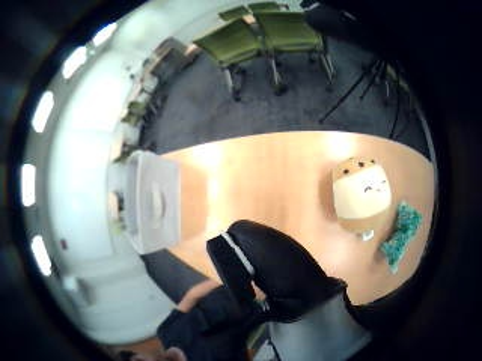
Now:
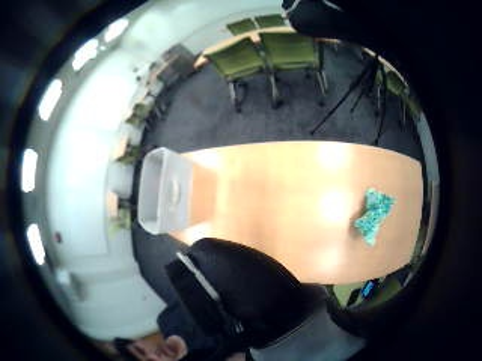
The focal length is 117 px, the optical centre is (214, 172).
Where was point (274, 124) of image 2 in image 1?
[278, 112]
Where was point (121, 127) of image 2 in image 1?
[117, 126]
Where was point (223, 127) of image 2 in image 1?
[222, 118]
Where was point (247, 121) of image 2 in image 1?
[248, 110]
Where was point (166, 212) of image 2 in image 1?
[147, 227]
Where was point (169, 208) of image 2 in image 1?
[151, 221]
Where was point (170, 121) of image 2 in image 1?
[167, 116]
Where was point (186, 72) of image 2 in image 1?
[180, 65]
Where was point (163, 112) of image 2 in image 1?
[159, 107]
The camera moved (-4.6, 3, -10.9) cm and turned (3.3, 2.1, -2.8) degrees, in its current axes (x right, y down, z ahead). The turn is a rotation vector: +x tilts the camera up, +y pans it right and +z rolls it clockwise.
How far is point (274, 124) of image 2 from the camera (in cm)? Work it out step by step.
Same point in image 1: (278, 112)
Lens distortion: too large to triangulate
Depth by eye ≈ 103.9 cm
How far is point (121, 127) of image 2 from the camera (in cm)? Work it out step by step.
Same point in image 1: (117, 126)
Lens distortion: too large to triangulate
Depth by eye ≈ 216.1 cm
